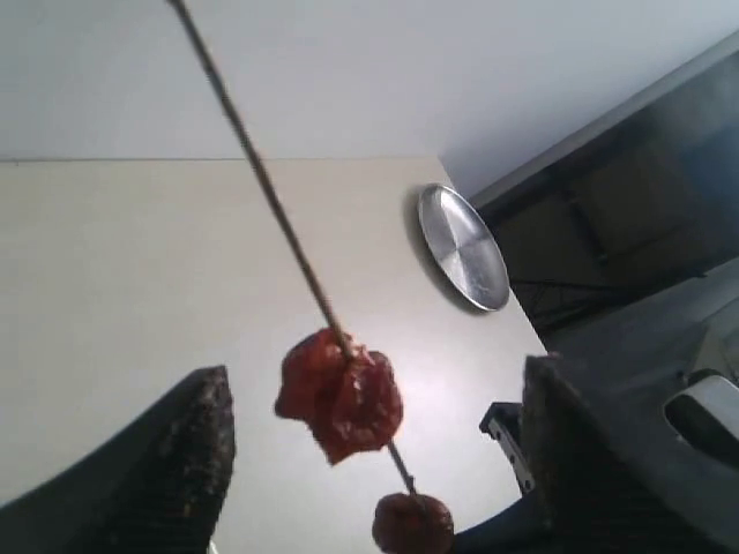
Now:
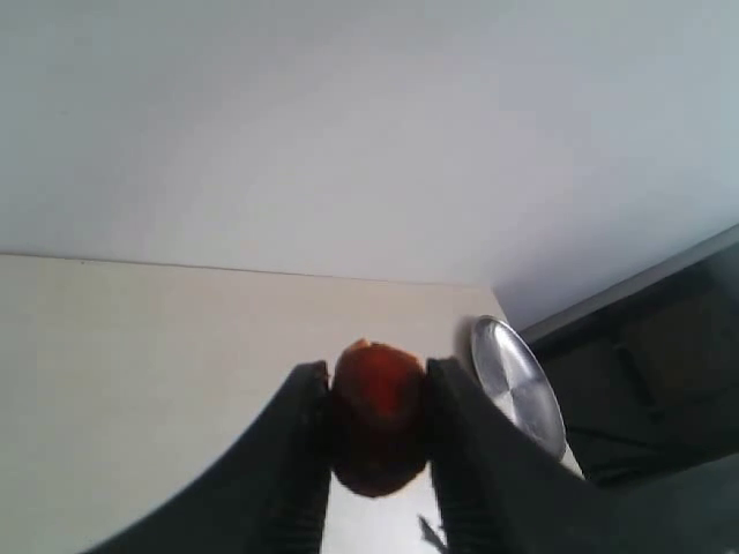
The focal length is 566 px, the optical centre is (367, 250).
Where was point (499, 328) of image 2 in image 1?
[445, 193]
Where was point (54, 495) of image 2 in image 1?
[32, 376]
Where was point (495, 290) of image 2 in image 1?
[442, 158]
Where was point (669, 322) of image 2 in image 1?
[618, 173]
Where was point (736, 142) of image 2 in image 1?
out of view
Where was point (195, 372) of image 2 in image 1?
[148, 259]
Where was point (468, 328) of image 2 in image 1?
[415, 196]
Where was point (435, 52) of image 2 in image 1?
out of view
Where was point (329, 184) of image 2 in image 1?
[254, 62]
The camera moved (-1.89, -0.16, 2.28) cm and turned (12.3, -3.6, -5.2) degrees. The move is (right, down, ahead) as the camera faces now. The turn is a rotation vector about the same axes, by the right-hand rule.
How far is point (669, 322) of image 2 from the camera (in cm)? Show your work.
Match in image 1: (618, 173)
Lens distortion: small
With the camera's turn undone = (618, 173) rotated by (-12.3, 3.6, 5.2) degrees = (662, 320)
Parallax in x = 662 - 669 = -7 px, too small to triangulate
Depth by eye ≈ 318.7 cm
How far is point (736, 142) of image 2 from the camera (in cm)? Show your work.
Match in image 1: out of view, so can't triangulate
Depth by eye ≈ 71.6 cm
